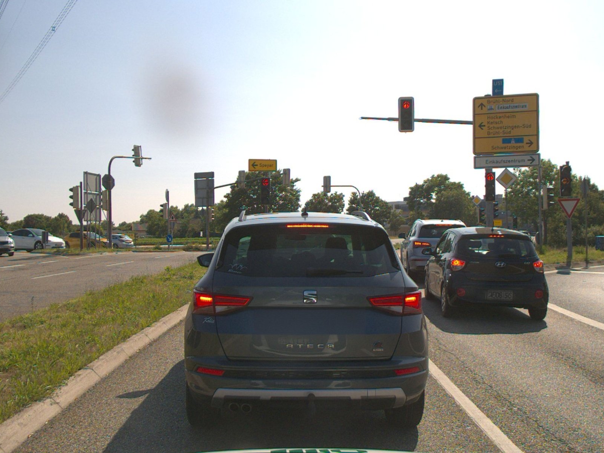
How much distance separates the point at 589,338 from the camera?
8539 millimetres

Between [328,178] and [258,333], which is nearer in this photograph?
[258,333]

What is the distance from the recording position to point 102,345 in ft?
22.2

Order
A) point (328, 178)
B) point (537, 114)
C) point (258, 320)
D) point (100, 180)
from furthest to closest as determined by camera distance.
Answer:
point (328, 178) > point (100, 180) > point (537, 114) > point (258, 320)

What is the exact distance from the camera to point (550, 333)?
8.73 metres

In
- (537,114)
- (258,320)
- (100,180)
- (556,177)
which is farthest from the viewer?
(556,177)

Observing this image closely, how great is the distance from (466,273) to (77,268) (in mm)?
15868

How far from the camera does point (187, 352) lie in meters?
7.31

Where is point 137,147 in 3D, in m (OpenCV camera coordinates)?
(-10.91, -4.99, 40.06)

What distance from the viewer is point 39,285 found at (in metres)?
14.8

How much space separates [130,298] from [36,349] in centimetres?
435

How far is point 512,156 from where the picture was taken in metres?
24.5

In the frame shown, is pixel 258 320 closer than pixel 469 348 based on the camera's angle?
Yes

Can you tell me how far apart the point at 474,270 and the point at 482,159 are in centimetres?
1581

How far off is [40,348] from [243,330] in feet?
11.0

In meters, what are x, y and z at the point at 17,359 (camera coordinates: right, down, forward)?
(-2.77, 1.23, 5.88)

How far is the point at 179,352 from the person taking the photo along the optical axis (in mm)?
7329

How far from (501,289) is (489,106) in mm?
16358

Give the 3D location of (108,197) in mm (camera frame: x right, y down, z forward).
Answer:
(-11632, -1650, 36378)

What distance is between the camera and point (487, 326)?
30.6 ft

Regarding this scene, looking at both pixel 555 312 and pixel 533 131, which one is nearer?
pixel 555 312

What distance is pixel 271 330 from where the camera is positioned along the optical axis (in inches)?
155

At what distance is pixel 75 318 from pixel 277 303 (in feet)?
16.8
